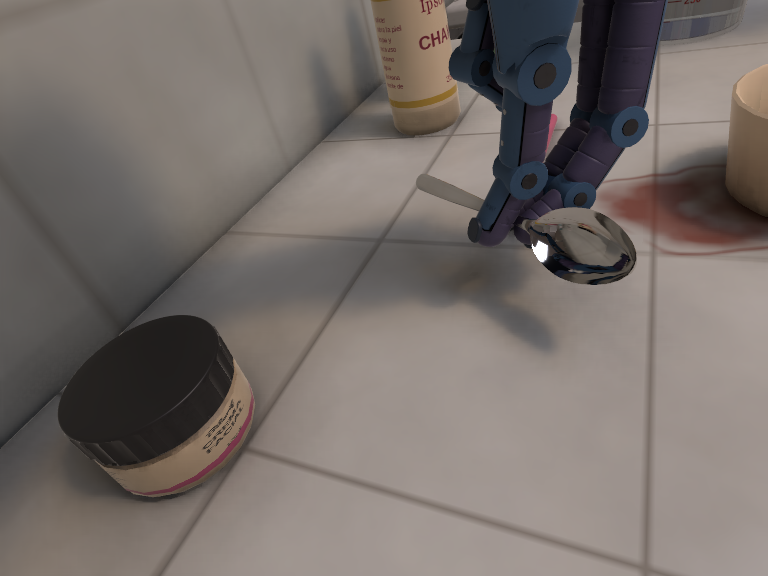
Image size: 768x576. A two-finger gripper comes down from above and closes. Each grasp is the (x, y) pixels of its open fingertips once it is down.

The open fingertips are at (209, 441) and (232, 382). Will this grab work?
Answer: No

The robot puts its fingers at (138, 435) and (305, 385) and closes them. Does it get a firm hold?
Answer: No

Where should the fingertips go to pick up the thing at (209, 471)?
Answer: [[79, 493], [259, 354]]

